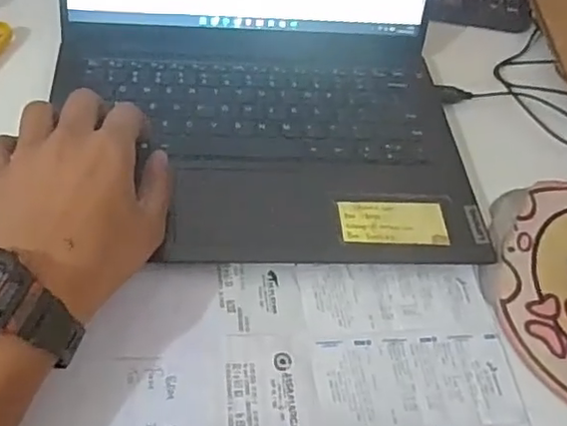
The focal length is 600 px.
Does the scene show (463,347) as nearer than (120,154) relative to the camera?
No

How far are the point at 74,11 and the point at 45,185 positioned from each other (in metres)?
0.220

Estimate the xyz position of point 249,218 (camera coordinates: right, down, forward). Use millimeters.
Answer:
(-25, 3, 423)

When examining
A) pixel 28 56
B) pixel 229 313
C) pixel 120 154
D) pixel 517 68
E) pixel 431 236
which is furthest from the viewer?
pixel 517 68

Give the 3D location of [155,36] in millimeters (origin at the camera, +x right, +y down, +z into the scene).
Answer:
(-111, -153, 500)

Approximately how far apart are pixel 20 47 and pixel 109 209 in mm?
245

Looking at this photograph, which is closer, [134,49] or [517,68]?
[134,49]

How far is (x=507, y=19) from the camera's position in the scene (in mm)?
595

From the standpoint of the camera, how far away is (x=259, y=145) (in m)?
0.458

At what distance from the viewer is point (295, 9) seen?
0.513m

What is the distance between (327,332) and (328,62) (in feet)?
0.788

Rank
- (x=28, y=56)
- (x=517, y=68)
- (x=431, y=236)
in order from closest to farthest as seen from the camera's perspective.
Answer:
(x=431, y=236), (x=28, y=56), (x=517, y=68)

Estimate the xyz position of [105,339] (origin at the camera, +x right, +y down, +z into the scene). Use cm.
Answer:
(-11.0, 7.6, 37.1)

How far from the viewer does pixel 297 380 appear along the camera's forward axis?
15.04 inches

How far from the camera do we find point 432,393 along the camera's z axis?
0.392 meters

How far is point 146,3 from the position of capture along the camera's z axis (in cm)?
49.3

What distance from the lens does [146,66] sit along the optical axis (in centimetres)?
48.6

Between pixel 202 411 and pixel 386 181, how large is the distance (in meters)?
0.210

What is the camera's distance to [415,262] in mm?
434

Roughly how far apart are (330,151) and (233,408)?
0.660 feet

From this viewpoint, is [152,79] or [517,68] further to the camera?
[517,68]

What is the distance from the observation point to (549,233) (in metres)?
0.466

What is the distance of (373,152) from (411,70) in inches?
4.14
